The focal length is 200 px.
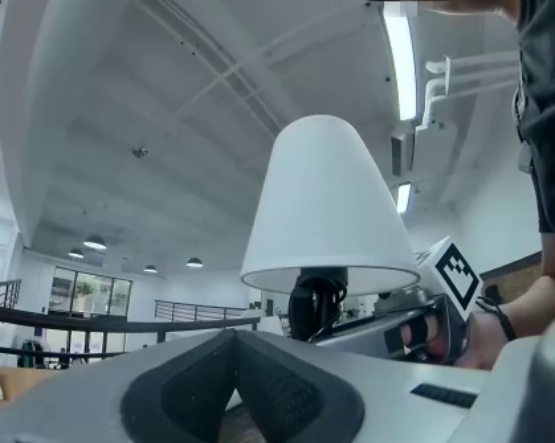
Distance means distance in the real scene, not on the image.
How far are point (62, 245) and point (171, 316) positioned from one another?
497.4 cm

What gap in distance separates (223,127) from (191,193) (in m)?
2.13

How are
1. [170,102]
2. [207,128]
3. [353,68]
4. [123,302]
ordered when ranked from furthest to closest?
[123,302] > [207,128] > [170,102] > [353,68]

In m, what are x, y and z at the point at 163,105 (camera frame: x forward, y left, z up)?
(2.335, 1.542, 1.715)

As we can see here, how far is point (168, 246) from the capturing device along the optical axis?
6.85 metres

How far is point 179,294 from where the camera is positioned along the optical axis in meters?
6.56

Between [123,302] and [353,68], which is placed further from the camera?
[123,302]

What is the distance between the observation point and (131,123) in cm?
247.5

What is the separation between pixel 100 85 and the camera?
1728 mm

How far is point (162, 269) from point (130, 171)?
4.58 m

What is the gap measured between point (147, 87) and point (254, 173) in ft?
8.24

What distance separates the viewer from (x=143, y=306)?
243.45 inches

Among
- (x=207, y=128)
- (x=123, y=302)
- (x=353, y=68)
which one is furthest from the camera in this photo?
(x=123, y=302)

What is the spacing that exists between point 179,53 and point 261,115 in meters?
1.29

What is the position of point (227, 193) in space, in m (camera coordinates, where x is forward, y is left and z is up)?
(4.648, 1.186, 0.679)

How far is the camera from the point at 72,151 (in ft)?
8.24

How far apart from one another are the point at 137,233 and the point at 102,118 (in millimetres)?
4703

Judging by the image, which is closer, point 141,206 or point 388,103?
point 388,103

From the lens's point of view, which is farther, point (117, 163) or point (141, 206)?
point (141, 206)

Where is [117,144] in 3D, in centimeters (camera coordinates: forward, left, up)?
(275.9, 280.5, 146.4)

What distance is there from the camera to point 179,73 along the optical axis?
196.5 centimetres

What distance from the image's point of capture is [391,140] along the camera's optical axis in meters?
2.31

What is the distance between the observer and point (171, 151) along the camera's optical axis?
318.6cm
